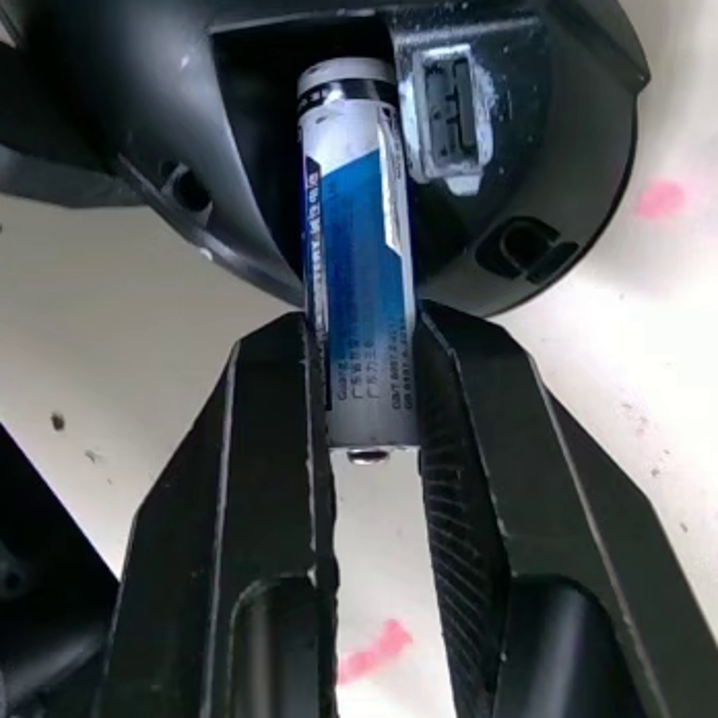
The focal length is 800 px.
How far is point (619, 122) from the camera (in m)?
0.100
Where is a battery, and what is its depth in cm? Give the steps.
Pixel: (355, 194)
Edge pixels: (306, 263), (408, 255)
Apparent size = sqrt((408 - 306)^2 + (263 - 255)^2) = 102 px
True size ≈ 1.2 cm
Distance from the camera = focal length * true size / apparent size = 800 * 1.2 / 102 = 9.4 cm
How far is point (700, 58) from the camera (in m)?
0.100
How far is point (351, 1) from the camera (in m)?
0.087
